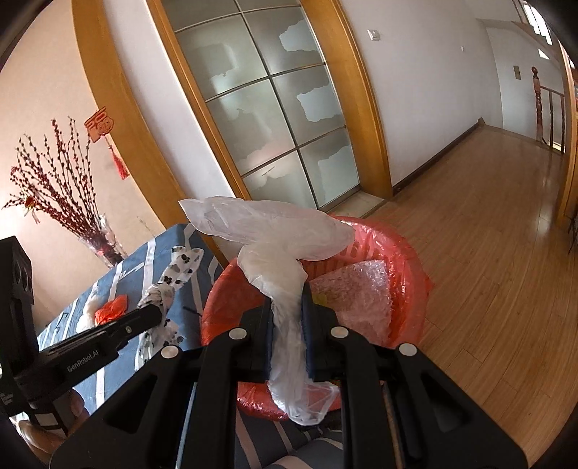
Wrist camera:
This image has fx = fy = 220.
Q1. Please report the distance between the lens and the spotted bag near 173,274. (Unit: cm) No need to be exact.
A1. That's 20 cm.

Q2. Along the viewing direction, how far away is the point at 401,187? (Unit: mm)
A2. The point at 401,187 sits about 1580 mm away.

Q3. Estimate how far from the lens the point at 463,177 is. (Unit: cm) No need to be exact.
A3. Somewhere near 142 cm.

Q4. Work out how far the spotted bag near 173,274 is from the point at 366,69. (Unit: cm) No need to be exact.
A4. ~145 cm

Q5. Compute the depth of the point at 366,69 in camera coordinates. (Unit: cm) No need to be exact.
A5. Roughly 102 cm from the viewpoint.

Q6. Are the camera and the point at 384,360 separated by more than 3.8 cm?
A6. yes

